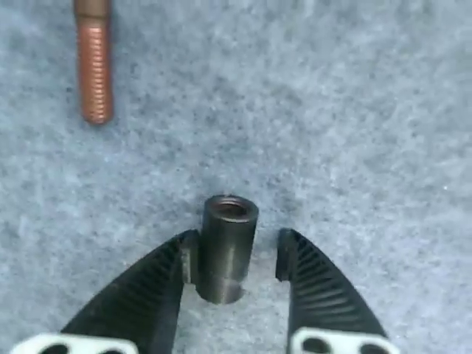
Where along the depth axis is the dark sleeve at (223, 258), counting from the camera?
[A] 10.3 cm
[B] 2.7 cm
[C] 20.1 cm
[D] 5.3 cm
[A]
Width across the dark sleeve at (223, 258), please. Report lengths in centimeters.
1.7 cm.
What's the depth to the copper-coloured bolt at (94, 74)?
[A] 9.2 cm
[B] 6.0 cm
[A]
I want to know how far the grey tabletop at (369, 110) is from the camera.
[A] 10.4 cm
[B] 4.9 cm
[A]
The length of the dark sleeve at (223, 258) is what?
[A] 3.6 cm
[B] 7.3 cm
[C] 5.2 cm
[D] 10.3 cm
[A]
